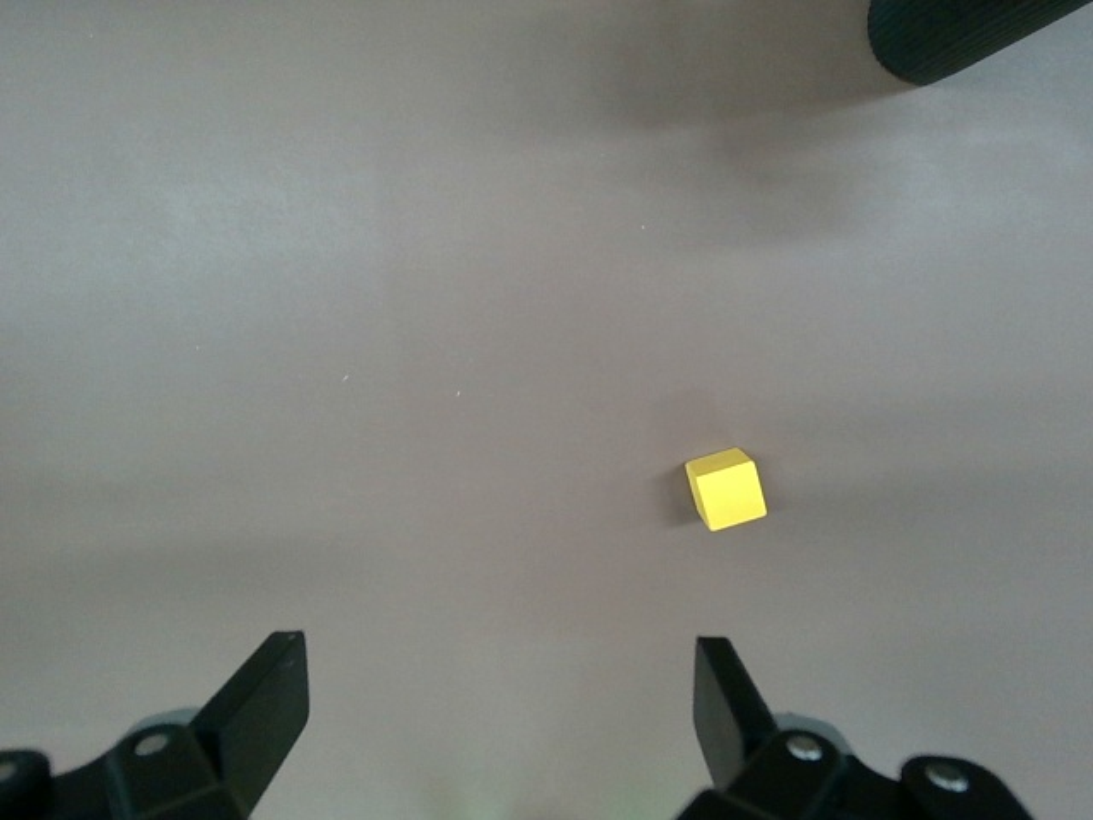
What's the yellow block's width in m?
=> Around 0.057 m, I'd say.
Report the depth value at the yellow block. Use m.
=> Looks like 0.546 m.
